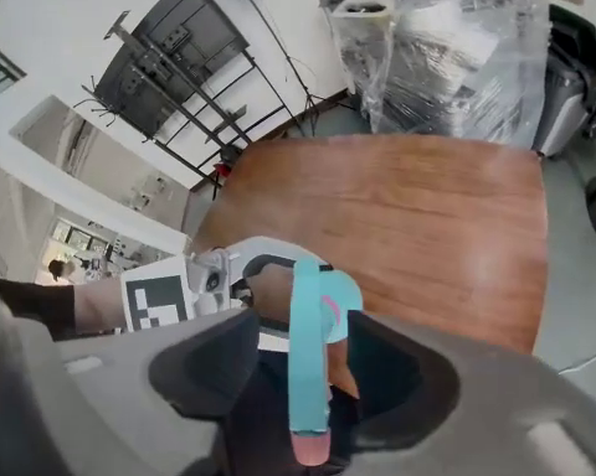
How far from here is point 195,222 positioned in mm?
2196

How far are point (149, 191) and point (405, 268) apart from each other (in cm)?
473.5

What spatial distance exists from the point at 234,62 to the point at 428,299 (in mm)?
1741

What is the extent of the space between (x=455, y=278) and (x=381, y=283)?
0.13 meters

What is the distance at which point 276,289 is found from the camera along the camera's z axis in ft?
1.45

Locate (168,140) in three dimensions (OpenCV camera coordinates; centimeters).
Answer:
(-124.2, -89.3, 143.6)

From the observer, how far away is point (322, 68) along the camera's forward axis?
1.20 meters

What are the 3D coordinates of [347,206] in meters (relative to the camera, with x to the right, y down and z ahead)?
(0.114, -0.073, 0.422)

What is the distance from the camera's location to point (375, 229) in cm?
37.1

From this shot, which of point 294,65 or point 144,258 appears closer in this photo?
point 294,65

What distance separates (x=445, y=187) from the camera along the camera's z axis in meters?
0.32

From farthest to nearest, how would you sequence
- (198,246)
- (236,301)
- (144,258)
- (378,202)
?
(144,258) → (198,246) → (378,202) → (236,301)

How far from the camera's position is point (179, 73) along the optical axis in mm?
857

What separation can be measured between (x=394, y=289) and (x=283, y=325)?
221 mm

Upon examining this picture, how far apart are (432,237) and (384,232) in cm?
9.5

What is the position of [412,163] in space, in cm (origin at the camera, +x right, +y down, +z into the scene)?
(26.6, -17.0, 37.0)

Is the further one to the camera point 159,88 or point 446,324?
point 159,88

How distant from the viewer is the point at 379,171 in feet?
1.33

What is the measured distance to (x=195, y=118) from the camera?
1.17 m

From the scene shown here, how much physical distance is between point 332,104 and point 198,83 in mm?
1204

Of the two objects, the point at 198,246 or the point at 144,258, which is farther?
the point at 144,258

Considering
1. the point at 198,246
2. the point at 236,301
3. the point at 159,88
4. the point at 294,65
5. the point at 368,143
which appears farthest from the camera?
the point at 294,65

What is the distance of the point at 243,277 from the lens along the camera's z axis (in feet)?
0.62
